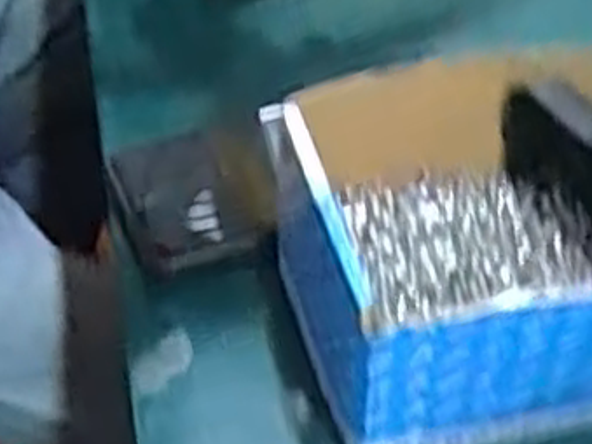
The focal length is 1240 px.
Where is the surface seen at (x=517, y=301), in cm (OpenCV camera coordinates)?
(6.0, 2.2, 34.3)

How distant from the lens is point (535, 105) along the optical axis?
0.44 meters

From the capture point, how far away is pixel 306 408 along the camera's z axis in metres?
0.41

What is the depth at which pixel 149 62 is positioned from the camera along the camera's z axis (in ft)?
1.80

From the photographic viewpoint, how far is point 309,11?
0.61 meters

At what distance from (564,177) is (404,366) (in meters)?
0.13

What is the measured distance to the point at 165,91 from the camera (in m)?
0.55

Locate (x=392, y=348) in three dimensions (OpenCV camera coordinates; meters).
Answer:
(0.027, 0.035, 0.349)

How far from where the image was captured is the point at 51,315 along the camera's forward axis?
29.51 inches

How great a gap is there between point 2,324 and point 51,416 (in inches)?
2.48

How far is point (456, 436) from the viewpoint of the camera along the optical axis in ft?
1.26

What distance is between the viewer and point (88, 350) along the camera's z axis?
0.72 metres

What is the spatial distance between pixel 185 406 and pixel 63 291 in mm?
368

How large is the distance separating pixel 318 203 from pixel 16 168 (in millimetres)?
689

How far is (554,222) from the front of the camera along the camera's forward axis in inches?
17.36

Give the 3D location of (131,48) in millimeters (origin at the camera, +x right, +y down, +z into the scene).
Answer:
(-72, -76, 547)

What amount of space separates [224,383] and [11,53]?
0.61 meters
